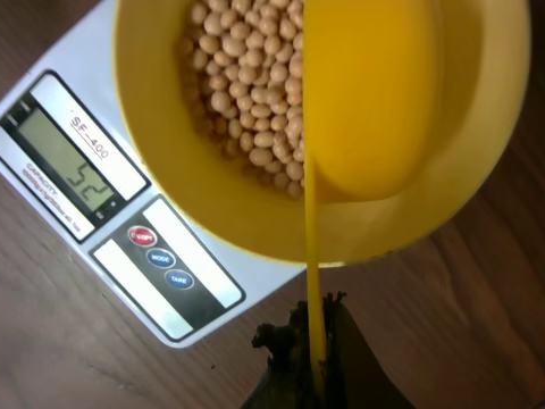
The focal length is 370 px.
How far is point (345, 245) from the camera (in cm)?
12.2
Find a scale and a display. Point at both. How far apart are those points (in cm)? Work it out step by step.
Scale: pixel (186, 280), depth: about 18.9 cm
Display: pixel (40, 131), depth: about 17.3 cm
Difference in the image plane: about 9.8 cm
Depth difference = 18.9 - 17.3 = 1.6 cm
Total distance = sqrt(difference in the image plane^2 + depth difference^2) = sqrt(9.8^2 + 1.6^2) = 9.9 cm
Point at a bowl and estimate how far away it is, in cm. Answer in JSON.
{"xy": [246, 215], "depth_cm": 13.1}
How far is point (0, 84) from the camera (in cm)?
18.5
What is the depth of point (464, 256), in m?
0.206
